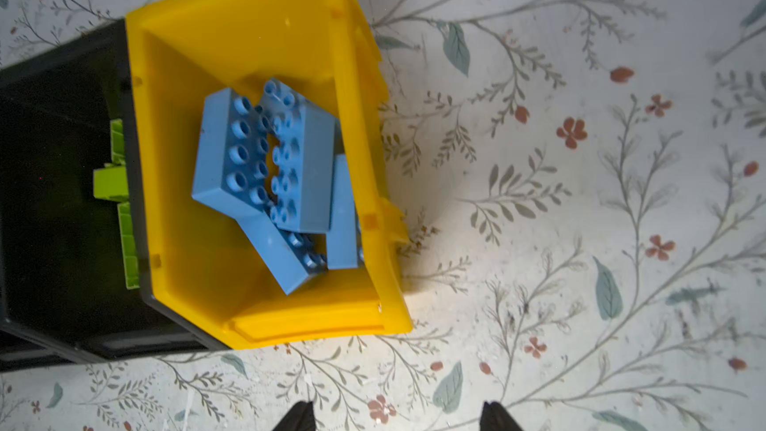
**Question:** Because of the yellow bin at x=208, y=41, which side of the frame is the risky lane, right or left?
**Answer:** left

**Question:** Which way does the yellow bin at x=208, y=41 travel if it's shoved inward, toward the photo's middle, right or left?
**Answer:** right

